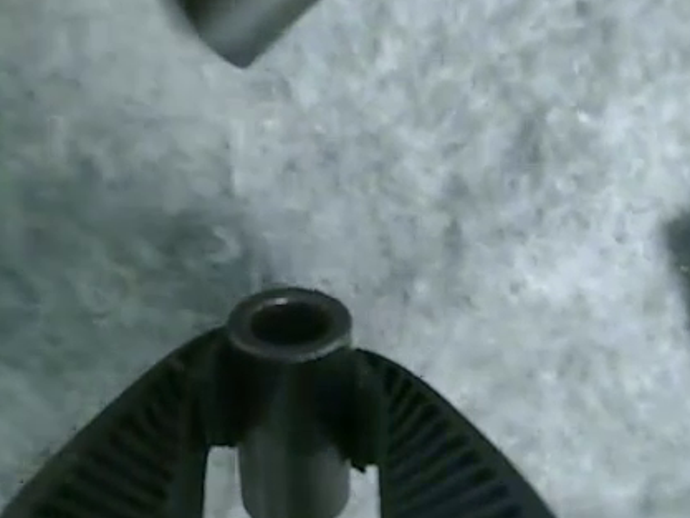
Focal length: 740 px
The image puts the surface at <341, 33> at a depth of 0.140 m.
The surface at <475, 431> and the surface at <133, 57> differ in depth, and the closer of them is the surface at <475, 431>.
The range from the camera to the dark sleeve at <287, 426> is 0.113 m.
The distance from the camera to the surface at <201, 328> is 0.160 m.
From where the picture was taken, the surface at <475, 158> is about 0.141 m away.
